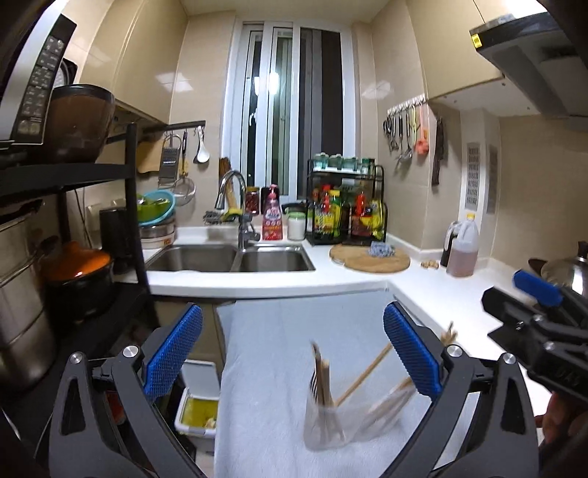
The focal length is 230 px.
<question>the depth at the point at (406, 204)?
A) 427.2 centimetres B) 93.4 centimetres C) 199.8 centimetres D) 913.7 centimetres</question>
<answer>B</answer>
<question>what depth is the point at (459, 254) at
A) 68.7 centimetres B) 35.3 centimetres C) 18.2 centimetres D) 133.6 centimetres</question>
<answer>A</answer>
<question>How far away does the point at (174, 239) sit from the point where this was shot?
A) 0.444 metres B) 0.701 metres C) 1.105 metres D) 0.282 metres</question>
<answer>C</answer>
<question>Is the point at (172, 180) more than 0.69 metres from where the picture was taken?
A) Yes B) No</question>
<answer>A</answer>
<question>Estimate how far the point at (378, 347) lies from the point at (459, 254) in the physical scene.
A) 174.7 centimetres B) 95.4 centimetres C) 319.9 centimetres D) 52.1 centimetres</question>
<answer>D</answer>
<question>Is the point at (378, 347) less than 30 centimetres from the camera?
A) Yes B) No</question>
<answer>B</answer>
